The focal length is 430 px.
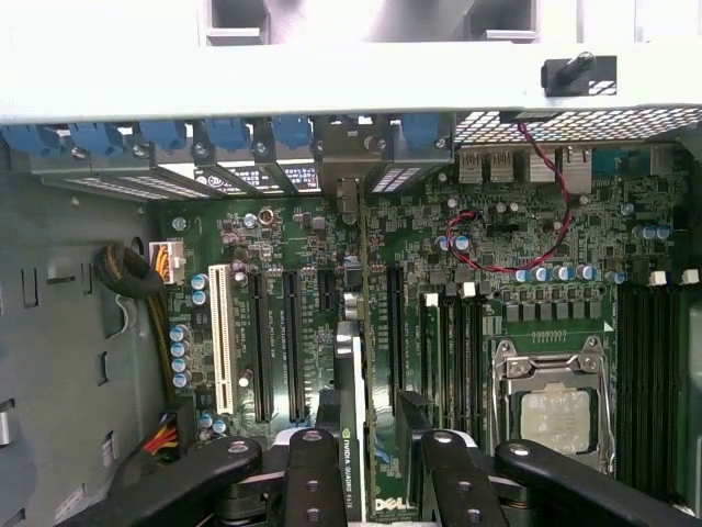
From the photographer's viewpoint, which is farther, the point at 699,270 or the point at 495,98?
the point at 699,270

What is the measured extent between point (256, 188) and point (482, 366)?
0.559 ft

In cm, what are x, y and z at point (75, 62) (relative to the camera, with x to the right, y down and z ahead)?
(-6.6, -4.9, 10.2)

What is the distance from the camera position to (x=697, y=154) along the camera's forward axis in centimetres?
21.2

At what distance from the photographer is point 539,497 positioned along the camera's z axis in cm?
9.1

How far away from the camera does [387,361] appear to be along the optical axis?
0.26 m

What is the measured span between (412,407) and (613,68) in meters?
0.11

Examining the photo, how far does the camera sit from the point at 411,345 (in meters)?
0.26

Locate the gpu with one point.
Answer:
(351, 406)

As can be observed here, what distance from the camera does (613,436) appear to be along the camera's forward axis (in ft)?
0.89

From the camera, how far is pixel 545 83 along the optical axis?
0.354ft

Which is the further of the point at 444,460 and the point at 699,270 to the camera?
the point at 699,270

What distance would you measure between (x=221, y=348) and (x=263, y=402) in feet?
0.14

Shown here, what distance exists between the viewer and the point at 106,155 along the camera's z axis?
0.463ft

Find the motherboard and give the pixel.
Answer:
[505, 275]

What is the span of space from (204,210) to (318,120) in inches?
5.32

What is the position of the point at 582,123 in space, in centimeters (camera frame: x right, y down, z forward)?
(10.1, -6.3, 18.6)

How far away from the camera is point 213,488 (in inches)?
3.40
